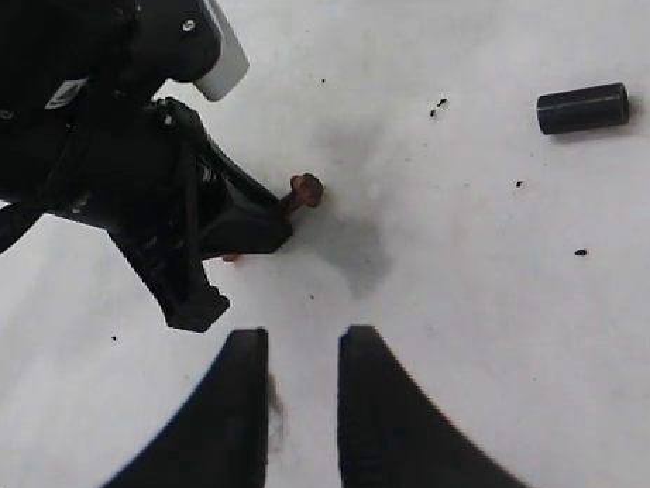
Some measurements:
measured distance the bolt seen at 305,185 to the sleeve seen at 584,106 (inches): 6
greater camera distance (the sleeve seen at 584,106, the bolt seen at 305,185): bolt
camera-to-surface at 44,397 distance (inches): 18
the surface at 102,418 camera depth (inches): 17
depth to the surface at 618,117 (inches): 11
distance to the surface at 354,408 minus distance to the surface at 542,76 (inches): -9
